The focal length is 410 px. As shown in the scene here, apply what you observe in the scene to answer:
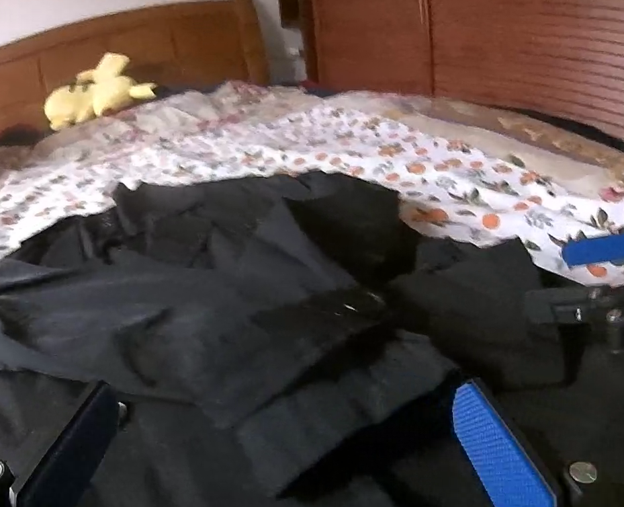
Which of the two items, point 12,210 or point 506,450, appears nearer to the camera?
point 506,450

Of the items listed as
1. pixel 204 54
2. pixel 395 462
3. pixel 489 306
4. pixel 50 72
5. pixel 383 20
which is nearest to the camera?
pixel 395 462

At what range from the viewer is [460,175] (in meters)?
0.546

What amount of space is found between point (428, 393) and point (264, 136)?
83.5 cm

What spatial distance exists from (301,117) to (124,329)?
0.898 metres

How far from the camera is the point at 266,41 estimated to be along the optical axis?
195.5cm

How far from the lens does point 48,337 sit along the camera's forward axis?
0.278 meters

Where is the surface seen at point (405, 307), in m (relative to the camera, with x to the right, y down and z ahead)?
(0.057, 0.032, 0.245)

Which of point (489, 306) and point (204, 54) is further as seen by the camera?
point (204, 54)

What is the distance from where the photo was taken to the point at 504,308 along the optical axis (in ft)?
0.734

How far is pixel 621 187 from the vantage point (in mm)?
436

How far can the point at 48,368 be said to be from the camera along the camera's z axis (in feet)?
0.771

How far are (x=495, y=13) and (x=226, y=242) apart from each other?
2.957 feet

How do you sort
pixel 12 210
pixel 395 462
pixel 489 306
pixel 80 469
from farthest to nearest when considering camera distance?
pixel 12 210
pixel 489 306
pixel 395 462
pixel 80 469

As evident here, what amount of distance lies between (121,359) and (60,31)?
1.872 metres

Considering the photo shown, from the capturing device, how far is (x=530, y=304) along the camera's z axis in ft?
0.640

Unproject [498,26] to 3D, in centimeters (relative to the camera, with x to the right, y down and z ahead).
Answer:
(47.0, -56.4, 84.3)

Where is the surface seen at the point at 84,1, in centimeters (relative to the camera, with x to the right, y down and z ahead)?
(-103.2, -119.2, 145.0)

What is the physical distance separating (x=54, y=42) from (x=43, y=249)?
5.164 feet

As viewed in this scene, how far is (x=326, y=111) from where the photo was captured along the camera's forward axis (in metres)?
1.004

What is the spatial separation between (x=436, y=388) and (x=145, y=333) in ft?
0.687

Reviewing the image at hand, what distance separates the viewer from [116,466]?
179 mm

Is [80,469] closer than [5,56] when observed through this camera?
Yes
